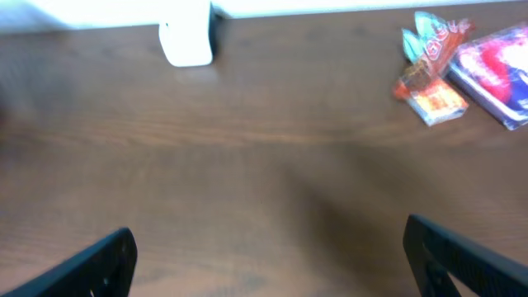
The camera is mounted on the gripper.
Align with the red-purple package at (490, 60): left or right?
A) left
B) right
B
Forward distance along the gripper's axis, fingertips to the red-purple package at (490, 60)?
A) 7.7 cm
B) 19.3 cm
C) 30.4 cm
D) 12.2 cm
C
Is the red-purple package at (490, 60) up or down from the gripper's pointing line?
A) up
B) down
A
